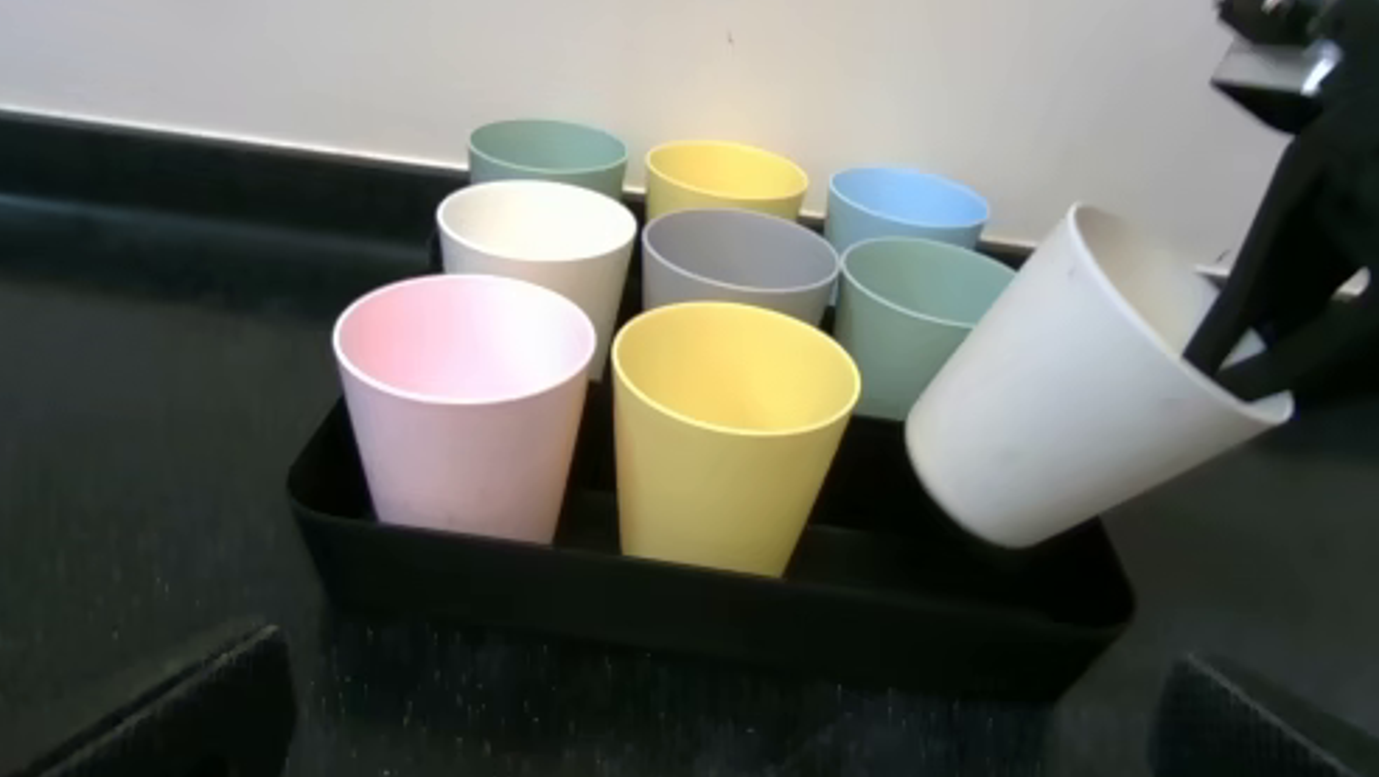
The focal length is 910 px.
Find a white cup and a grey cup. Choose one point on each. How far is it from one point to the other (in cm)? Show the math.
White cup: at (1066, 413), depth: about 24.4 cm
Grey cup: at (741, 256), depth: about 38.7 cm
Difference in the image plane: about 10.2 cm
Depth difference = 38.7 - 24.4 = 14.3 cm
Distance = sqrt(difference in the image plane^2 + depth difference^2) = sqrt(10.2^2 + 14.3^2) = 17.6 cm
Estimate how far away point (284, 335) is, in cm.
43.8
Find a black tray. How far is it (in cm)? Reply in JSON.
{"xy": [909, 607], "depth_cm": 26.4}
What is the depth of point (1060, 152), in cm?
48.3
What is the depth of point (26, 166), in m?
0.525
